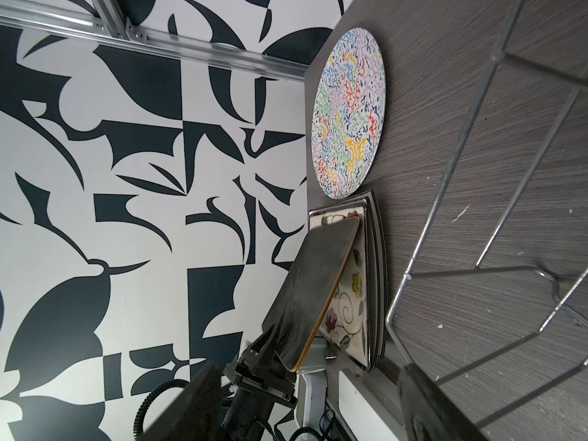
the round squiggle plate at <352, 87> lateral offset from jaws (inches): 2.8 right
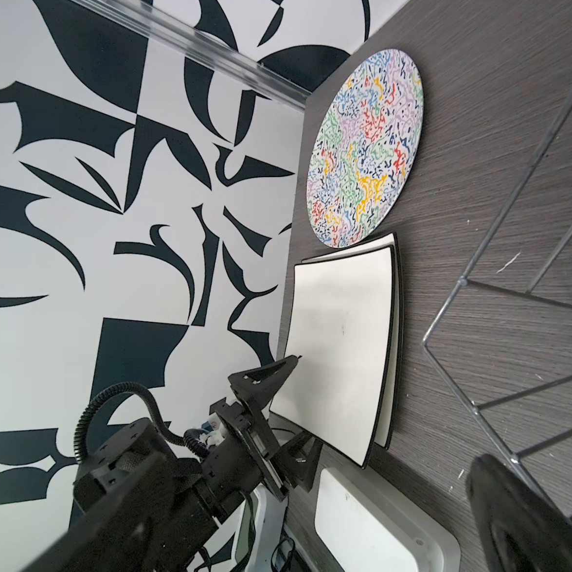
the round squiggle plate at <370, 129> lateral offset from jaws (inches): 2.8 right
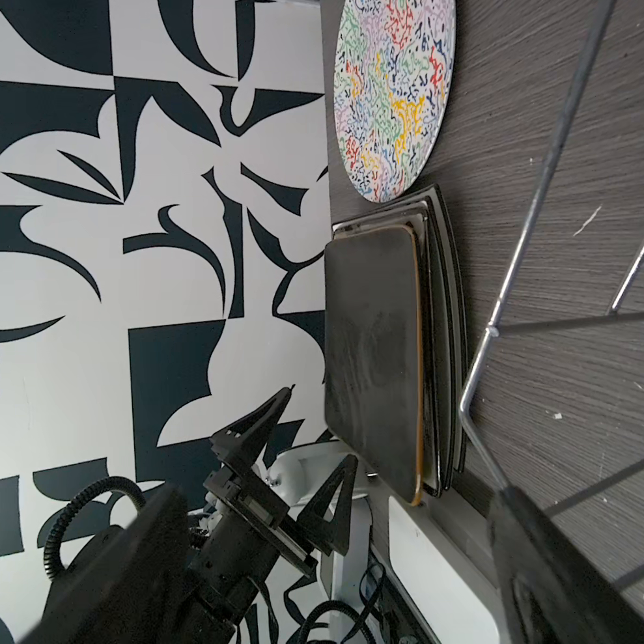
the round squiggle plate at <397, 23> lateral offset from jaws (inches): 2.4 right
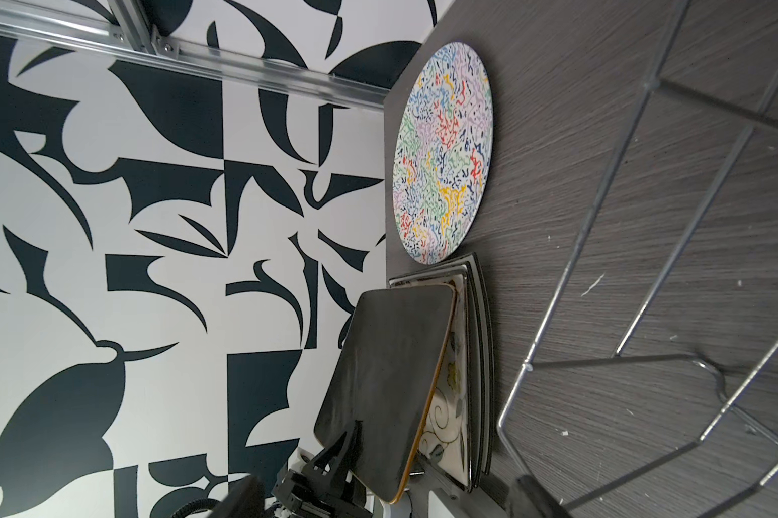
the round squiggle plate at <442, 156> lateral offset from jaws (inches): 2.9 right
